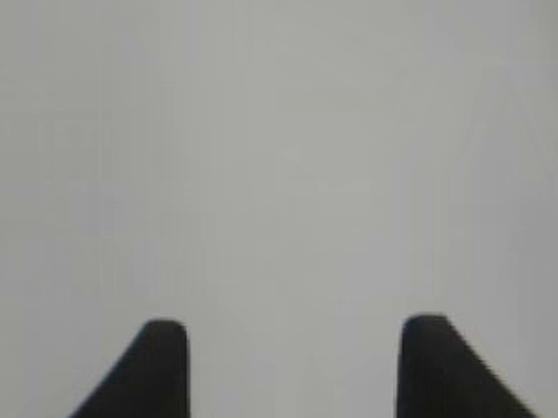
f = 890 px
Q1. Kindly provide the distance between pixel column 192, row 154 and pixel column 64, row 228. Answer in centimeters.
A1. 7.2 cm.

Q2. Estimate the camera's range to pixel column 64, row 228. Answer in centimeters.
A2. 41.4 cm.

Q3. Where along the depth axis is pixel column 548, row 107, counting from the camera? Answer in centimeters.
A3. 45.9 cm.

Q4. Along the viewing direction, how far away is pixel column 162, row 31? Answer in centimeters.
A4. 49.1 cm.

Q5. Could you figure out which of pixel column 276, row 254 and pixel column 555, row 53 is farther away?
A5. Pixel column 555, row 53.

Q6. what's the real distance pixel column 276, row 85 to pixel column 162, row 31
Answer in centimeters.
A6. 7.6 cm.

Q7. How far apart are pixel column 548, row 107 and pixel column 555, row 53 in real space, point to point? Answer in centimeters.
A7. 4.1 cm.

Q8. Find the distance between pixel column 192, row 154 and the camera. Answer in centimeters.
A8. 44.0 cm.

